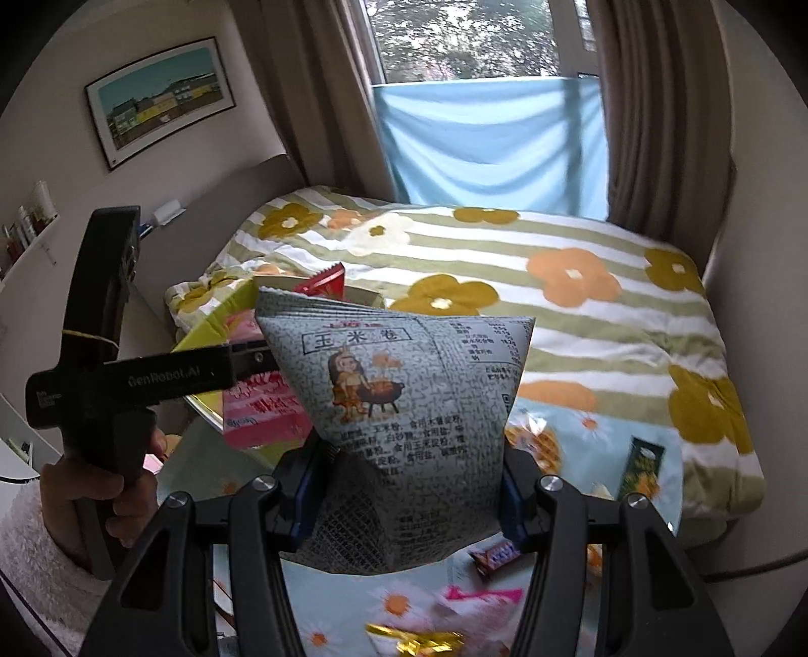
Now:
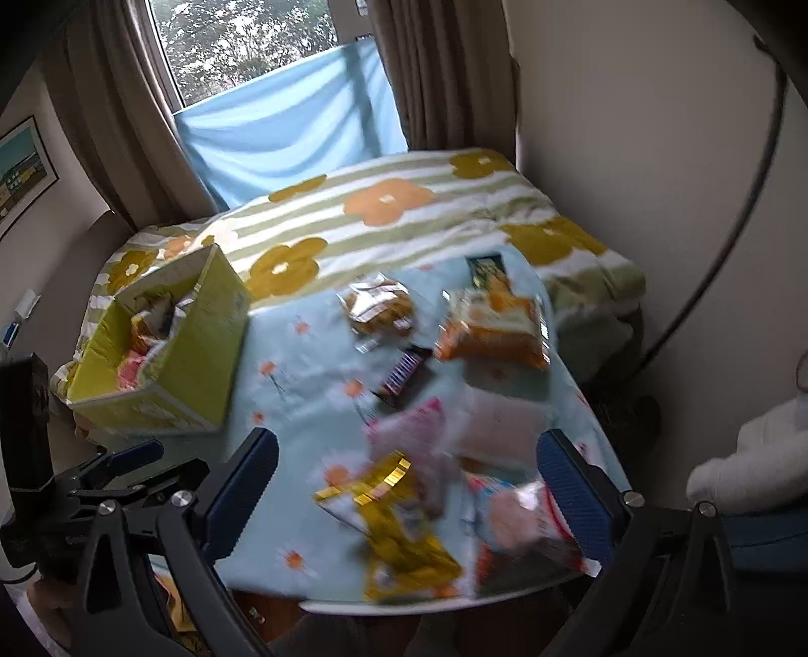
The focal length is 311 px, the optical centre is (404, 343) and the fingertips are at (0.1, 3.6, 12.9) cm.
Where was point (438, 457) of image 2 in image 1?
[488, 641]
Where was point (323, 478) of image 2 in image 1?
[384, 598]
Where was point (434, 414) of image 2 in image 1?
[510, 606]
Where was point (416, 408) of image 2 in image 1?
[499, 592]
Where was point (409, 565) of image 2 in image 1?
out of view
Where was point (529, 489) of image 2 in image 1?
out of view
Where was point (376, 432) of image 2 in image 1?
[451, 608]
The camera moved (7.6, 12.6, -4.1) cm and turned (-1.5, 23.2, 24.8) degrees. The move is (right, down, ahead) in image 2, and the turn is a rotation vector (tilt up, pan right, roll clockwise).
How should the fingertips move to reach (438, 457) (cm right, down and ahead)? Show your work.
In image 1: (488, 641)
Lens distortion: too large to triangulate
Depth by eye ≈ 26.1 cm
Right of the camera ≈ 3.0 cm
Down from the camera ≈ 10.1 cm
From the fingertips = (right, down, depth) - fingertips = (3.0, 10.1, 26.1) - (0.1, 3.6, 12.9) = (2.9, 6.5, 13.2) cm
Between the fingers? no
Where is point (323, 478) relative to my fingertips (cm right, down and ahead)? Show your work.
In image 1: (384, 598)
Lens distortion: too large to triangulate
Depth by eye ≈ 28.1 cm
Right of the camera ≈ -8.1 cm
Down from the camera ≈ 13.5 cm
From the fingertips = (right, down, depth) - fingertips = (-8.1, 13.5, 28.1) - (0.1, 3.6, 12.9) = (-8.2, 9.9, 15.2) cm
Between the fingers? no
